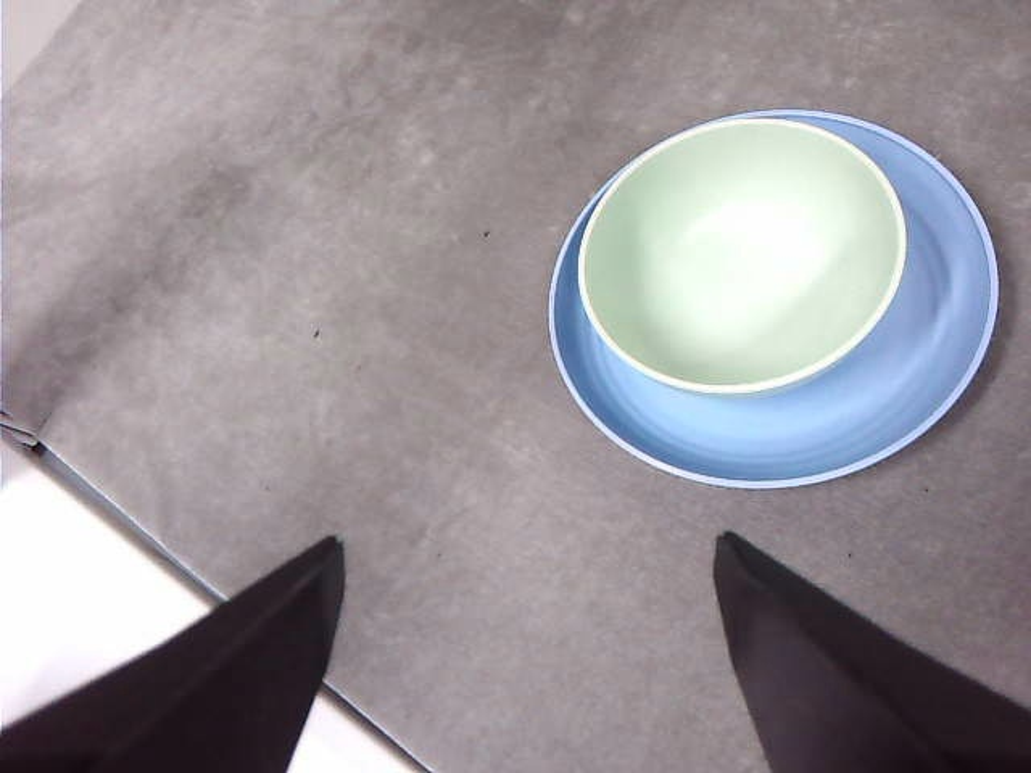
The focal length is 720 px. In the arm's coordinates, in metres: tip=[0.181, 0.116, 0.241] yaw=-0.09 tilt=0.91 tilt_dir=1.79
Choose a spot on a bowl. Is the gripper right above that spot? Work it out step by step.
Bowl: at (740, 252)
Spot straight below the gripper: (714, 682)
Error right in the image ≈ 0.038 m
Error up in the image ≈ 0.209 m
Image right, in the arm's axes = (cos(yaw), sin(yaw)) = (cos(-0.09), sin(-0.09)) = (0.996, -0.090)
Image up, in the arm's axes = (-sin(yaw), cos(yaw)) = (0.090, 0.996)
Move = error right · image right + error up · image up = 0.038 · (0.996, -0.090) + 0.209 · (0.090, 0.996) = (0.057, 0.205) m
Target = tip + move = (0.181, 0.116) + (0.057, 0.205) = (0.238, 0.321) m
Length of the move = √(0.057² + 0.205²) = 0.213 m
Lined up (within 0.02 m)? 0.213 ≥ 0.02, so no
